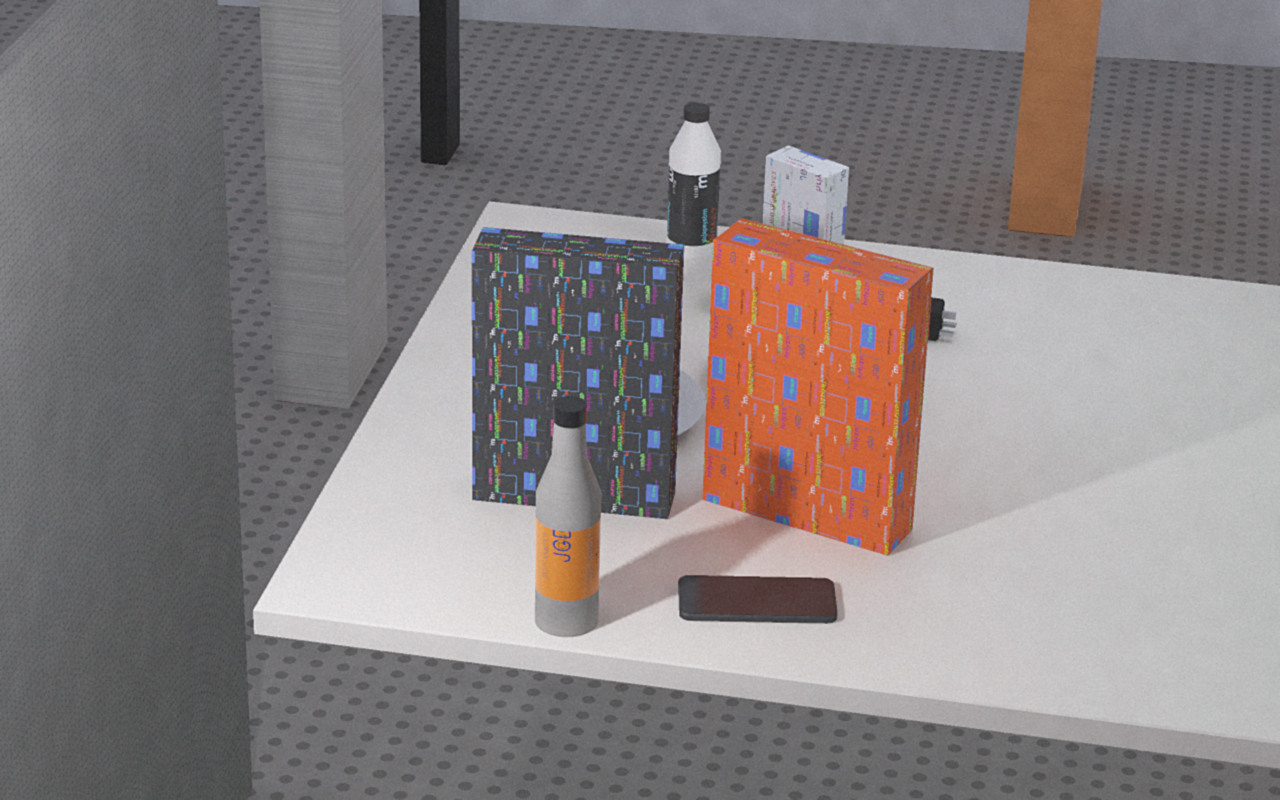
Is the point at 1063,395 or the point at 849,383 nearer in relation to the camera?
the point at 849,383

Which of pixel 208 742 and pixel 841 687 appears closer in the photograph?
pixel 841 687

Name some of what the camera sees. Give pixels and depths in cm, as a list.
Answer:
- phone (757, 599): 284.5 cm
- bottle (568, 529): 273.7 cm

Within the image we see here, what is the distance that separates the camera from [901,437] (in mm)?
2882

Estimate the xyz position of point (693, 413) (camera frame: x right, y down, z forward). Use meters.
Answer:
(0.056, 0.014, 3.143)

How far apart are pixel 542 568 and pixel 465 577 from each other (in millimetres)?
137

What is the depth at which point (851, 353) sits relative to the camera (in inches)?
112.47

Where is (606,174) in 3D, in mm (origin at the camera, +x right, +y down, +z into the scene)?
(-67, -448, 5970)

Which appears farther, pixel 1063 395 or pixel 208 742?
pixel 208 742

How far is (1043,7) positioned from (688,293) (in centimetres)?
232.3

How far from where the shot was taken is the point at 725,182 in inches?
234.28

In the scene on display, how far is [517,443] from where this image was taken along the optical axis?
2.969 meters

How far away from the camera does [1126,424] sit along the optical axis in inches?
125.27

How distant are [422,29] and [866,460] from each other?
10.243ft

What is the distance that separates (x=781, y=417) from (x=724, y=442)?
0.250ft

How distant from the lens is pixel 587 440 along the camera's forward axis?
2.955m

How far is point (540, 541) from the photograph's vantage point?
275.9 cm

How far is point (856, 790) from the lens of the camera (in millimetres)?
4175
